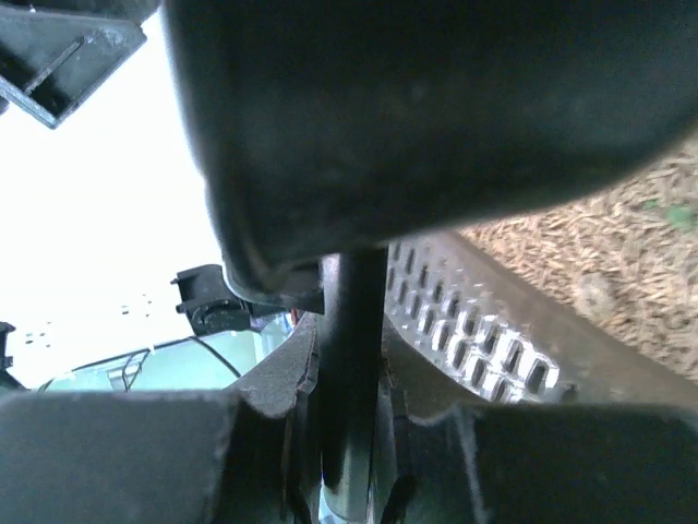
Query: Would the slotted blade at (469, 328) be more than 83 mm from the camera in this shot?
Result: Yep.
Query: what is distance of the spot at pixel (629, 288) to the camera
Result: Approx. 147 mm.
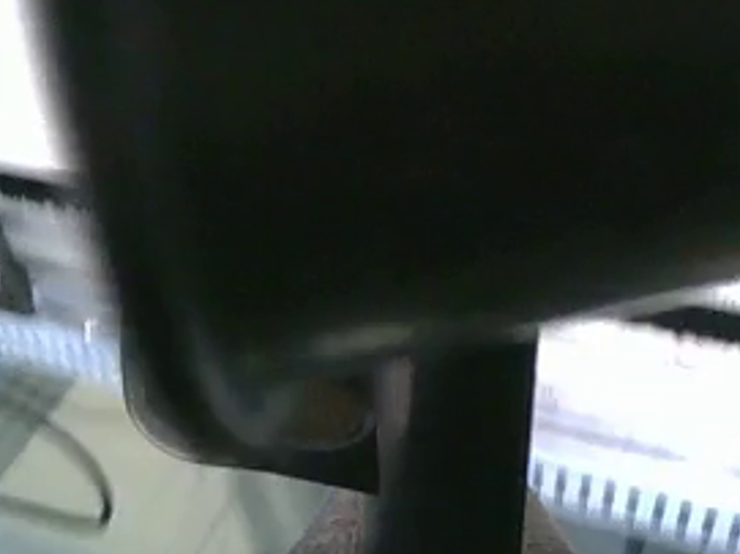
Query: Would the spot at pixel (50, 236) be more than 390 mm from the camera in this shot?
Result: Yep.
Query: what is distance of the black slotted plastic scoop at (446, 522) to the camera
Result: Approx. 85 mm.
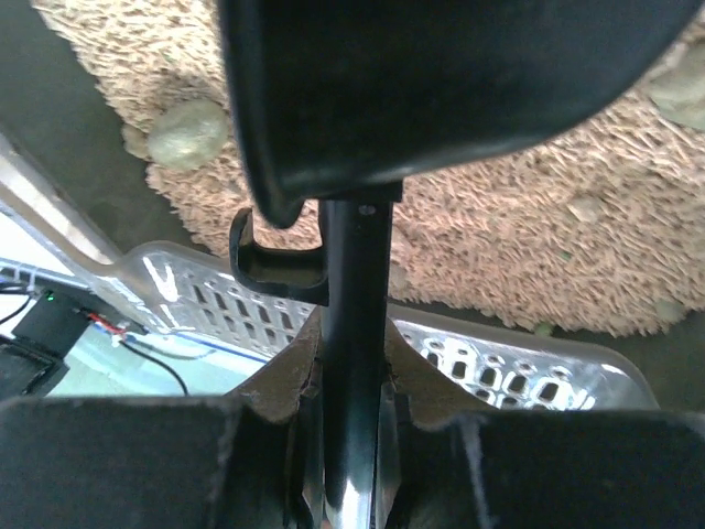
Query: Would the pale perforated panel at (220, 292) be more than 300 mm from the camera in this shot?
Result: Nope.
Query: what is distance of the spot at pixel (599, 172) to the camera
Result: Approx. 134 mm.
